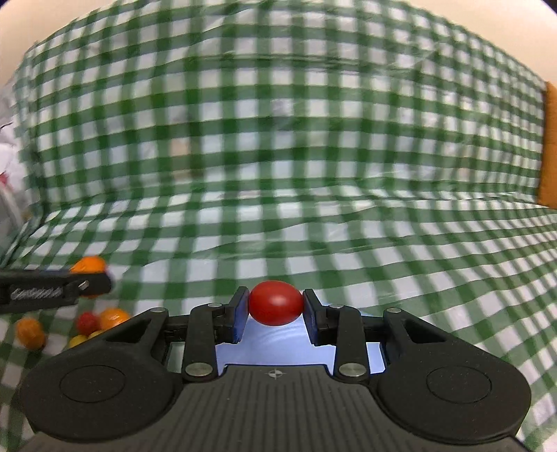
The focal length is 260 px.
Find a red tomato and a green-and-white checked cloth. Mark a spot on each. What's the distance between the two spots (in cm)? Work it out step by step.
Red tomato: pixel (275, 301), depth ≈ 12.7 cm
Green-and-white checked cloth: pixel (354, 151), depth ≈ 45.2 cm
Difference across the image ≈ 23.6 cm
Depth difference = 45.2 - 12.7 = 32.5 cm
Straight-line distance = √(difference across the image² + depth difference²) = √(23.6² + 32.5²) = 40.2 cm
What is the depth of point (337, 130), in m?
0.431
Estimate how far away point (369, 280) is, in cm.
29.6
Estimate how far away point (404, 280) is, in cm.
29.2
